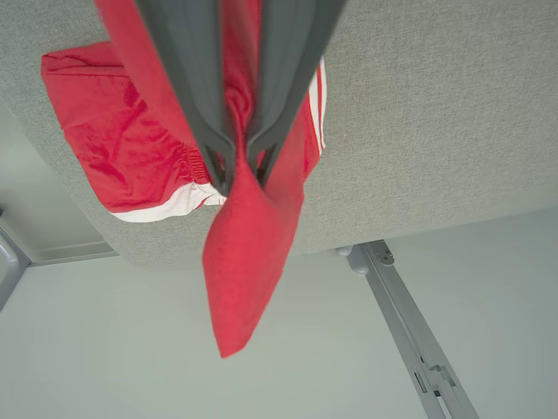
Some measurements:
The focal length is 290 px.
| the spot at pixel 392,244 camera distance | 72.2 cm |
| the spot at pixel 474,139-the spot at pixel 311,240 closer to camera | The spot at pixel 474,139 |
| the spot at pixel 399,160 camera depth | 33.3 cm |
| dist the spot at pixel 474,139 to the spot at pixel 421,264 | 41.8 cm |
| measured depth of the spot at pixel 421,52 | 26.0 cm |
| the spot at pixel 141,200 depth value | 29.8 cm |
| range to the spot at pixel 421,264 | 67.7 cm |
